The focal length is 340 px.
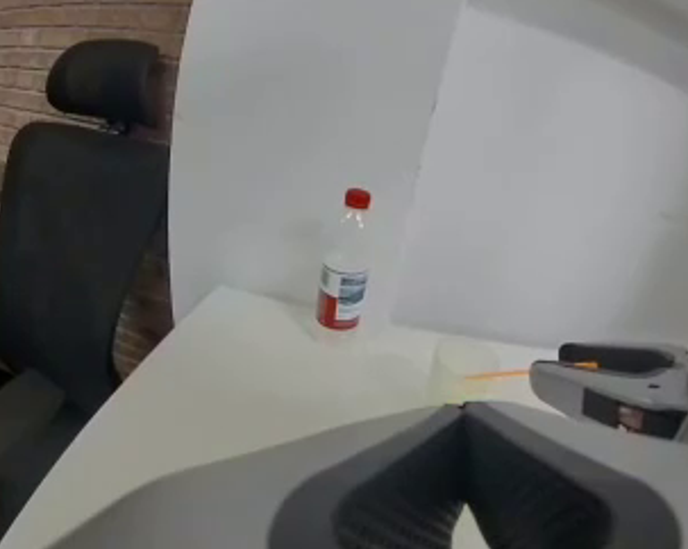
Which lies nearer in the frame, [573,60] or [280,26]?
[280,26]

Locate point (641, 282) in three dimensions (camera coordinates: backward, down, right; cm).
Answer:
(-57.8, 3.3, 65.1)

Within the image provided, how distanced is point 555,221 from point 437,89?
376 millimetres

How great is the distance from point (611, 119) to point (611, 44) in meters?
0.145

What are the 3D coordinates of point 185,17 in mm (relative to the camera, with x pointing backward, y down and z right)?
(-592, -504, -354)

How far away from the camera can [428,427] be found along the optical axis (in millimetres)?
93

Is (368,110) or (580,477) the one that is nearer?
(580,477)

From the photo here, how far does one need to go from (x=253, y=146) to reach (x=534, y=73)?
0.488 metres

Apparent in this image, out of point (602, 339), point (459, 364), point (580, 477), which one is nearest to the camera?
point (580, 477)

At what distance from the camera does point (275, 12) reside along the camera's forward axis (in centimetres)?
39.2

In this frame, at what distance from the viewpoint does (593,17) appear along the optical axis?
39.8 centimetres

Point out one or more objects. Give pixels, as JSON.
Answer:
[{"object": "black office chair", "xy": [69, 275]}]

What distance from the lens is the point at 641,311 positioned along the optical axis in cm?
60.5

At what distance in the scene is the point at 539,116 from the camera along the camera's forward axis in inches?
19.81

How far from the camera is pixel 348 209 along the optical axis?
0.413 meters

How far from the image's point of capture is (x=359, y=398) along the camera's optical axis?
0.409 m

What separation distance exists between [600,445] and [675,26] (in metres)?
0.800

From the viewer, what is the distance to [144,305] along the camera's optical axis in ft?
2.966
